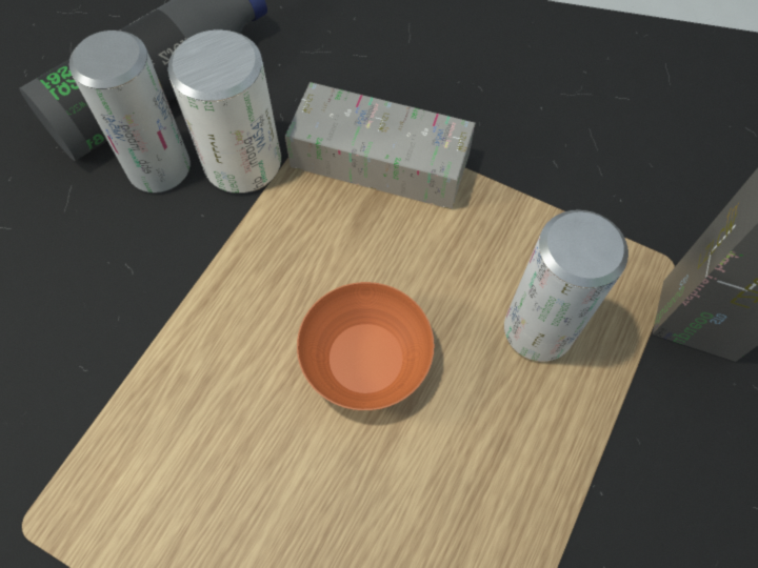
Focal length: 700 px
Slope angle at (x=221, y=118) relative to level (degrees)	90
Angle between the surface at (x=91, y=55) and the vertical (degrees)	90
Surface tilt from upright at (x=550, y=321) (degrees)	0
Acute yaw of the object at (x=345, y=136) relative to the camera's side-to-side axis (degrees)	17
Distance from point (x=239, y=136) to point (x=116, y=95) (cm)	9
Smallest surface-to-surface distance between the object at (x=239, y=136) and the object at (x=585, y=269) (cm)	22
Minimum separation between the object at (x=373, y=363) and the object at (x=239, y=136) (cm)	13
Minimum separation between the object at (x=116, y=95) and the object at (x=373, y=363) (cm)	17
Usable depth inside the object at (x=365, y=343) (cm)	3
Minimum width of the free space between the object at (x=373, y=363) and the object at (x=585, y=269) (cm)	6
